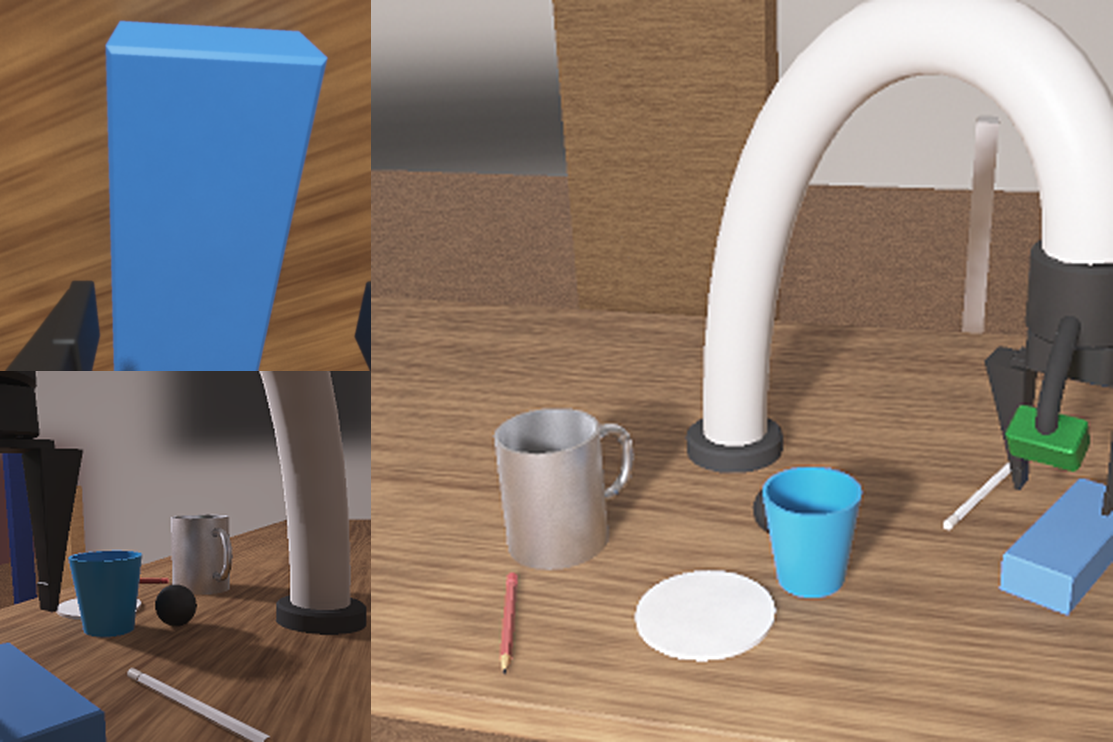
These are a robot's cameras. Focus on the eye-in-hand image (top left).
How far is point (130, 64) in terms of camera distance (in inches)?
4.20

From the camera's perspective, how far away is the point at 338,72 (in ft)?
0.464

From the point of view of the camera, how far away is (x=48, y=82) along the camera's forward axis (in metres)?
0.142

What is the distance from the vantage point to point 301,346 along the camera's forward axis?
0.204 metres

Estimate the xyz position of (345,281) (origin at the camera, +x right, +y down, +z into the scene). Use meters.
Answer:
(0.065, 0.039, 0.185)

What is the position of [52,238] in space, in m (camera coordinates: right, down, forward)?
(-0.051, 0.020, 0.172)

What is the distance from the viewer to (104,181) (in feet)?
0.525

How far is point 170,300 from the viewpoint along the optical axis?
0.476 ft

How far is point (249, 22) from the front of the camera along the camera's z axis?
133 mm

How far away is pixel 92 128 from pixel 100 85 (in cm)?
1.5

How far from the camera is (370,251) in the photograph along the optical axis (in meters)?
0.177

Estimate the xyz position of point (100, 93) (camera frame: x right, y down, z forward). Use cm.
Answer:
(-2.7, -2.9, 14.4)

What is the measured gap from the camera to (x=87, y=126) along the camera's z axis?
0.149 meters

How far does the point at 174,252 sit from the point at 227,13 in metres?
0.072
